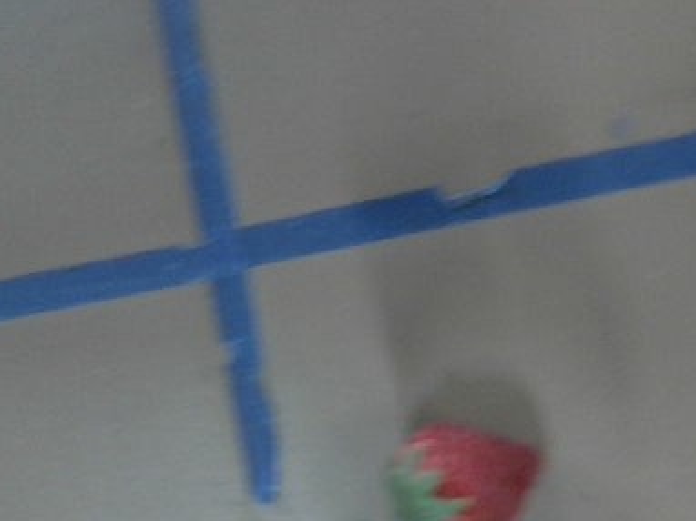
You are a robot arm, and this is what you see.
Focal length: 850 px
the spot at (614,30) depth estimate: 192 mm
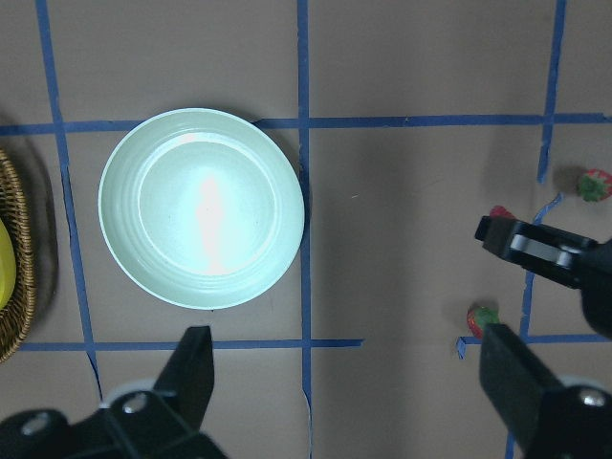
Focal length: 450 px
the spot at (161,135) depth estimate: 423 mm
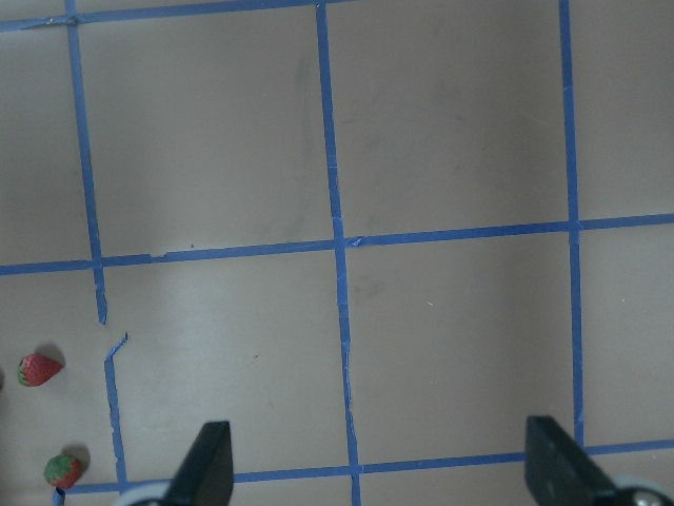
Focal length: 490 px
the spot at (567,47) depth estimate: 474 mm
